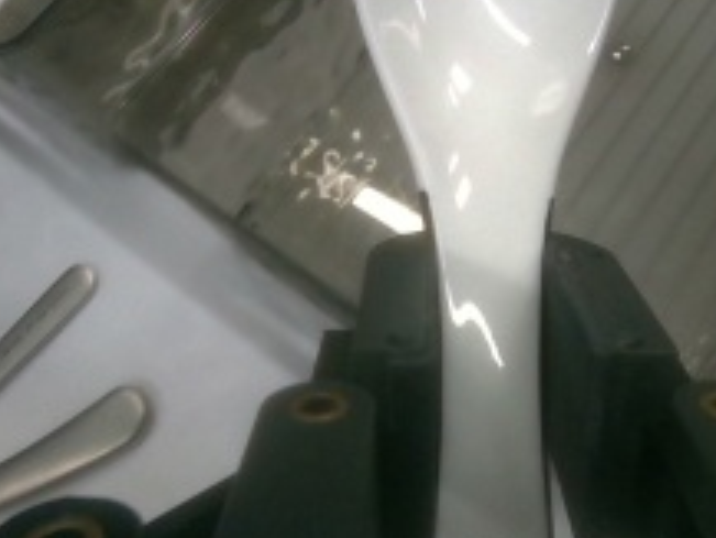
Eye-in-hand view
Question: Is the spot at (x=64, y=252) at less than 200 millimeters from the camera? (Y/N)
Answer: N.

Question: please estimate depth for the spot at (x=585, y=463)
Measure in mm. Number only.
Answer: 72

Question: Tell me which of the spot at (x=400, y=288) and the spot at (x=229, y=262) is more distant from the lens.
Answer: spot at (x=229, y=262)

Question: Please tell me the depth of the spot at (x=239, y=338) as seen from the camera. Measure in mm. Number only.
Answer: 235

